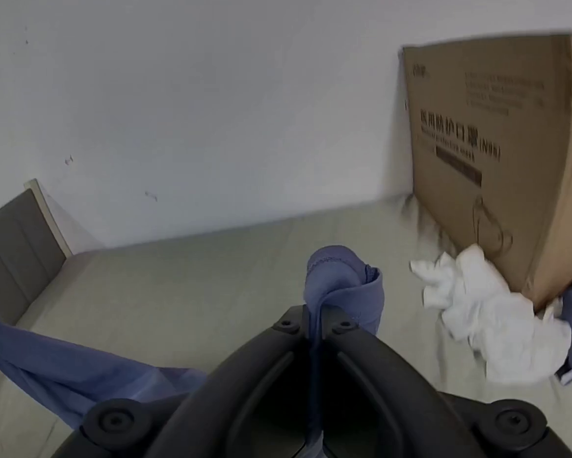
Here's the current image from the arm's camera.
**Question:** I need the actual distance from the point at (372, 213) to the point at (432, 373), not the on-screen one. Answer in cm. Just the number.
**Answer:** 56.2

**Question:** Tell me whether the point at (216, 258) is closer to the camera than the point at (145, 355). Reply YES or NO.
**Answer:** NO

**Question:** how much further is the point at (372, 213) than the point at (270, 290) from the cam
Answer in cm. Just the number.
**Answer:** 20.5

**Question:** How far back from the lens is the point at (481, 44)? Answer in cm. Just the number.
**Answer:** 32.5

**Question:** Which is farther out, the point at (432, 373) or the point at (316, 246)?
**Answer:** point at (316, 246)

**Question:** How far from the point at (216, 258) is the point at (481, 44)? Answer in cm. Just the number.
**Answer:** 83.7

